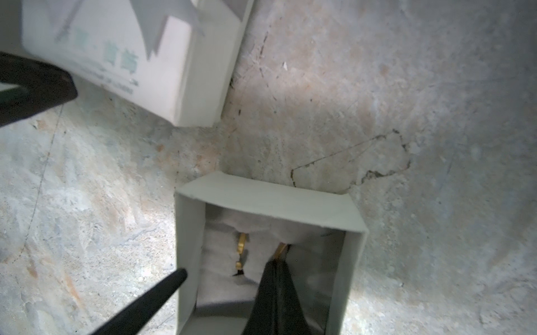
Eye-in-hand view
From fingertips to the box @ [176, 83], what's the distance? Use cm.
That's about 8.9 cm.
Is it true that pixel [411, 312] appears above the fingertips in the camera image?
No.
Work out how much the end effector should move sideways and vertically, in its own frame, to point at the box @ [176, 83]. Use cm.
The gripper should go 3.4 cm to the left and 8.3 cm up.
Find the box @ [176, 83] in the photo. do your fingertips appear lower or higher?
The fingertips are lower in the photo.
